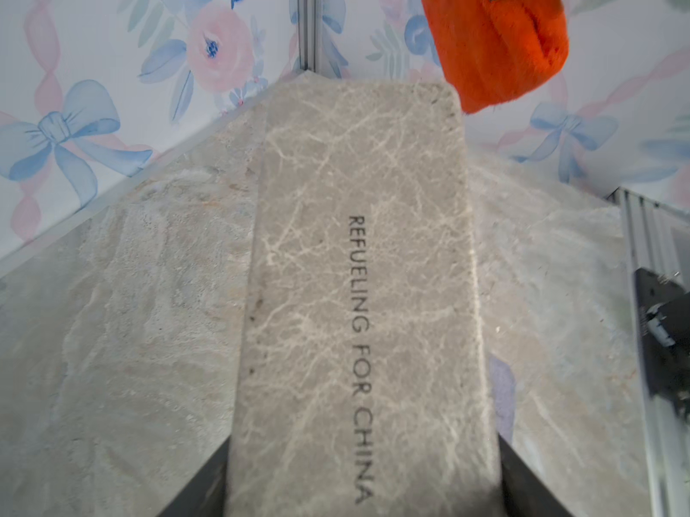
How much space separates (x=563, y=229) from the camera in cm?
47.2

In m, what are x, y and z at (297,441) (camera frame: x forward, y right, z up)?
(0.076, -0.012, -0.045)

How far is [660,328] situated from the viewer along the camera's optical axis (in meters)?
0.366

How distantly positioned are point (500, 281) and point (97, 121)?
0.574 metres

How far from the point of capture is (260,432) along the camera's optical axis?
76 millimetres

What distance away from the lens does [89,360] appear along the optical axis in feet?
0.992

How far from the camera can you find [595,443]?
0.294 meters

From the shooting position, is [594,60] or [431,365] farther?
[594,60]

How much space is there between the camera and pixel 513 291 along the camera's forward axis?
15.44 inches

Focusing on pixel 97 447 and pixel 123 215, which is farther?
pixel 123 215

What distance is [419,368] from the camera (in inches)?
3.07

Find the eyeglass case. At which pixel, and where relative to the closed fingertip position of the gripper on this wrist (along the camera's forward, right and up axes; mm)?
(361, 291), offset (-9, -2, 43)

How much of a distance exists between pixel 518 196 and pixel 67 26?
2.129ft

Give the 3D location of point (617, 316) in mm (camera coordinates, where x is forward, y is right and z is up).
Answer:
(388, 393, -78)

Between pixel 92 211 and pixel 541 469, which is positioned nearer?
pixel 541 469

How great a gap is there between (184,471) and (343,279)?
0.905 feet

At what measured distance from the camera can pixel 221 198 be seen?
1.417ft

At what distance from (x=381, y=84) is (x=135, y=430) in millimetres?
331
